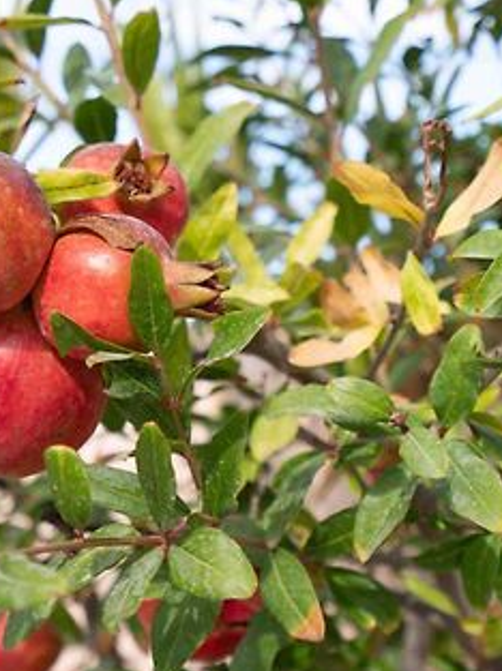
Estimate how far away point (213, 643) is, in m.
0.736
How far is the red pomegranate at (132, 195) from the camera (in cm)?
57.6
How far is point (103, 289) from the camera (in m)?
0.495
